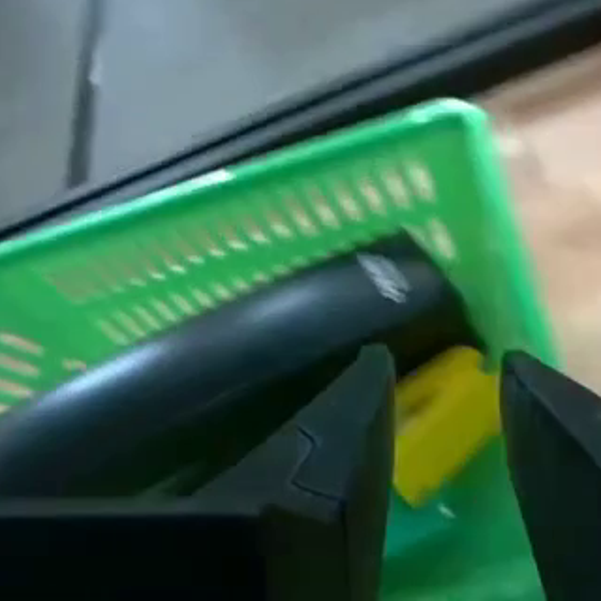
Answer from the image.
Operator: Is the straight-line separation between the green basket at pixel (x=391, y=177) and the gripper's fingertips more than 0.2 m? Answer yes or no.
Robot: no
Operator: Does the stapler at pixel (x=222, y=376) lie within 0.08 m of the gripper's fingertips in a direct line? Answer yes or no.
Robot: yes
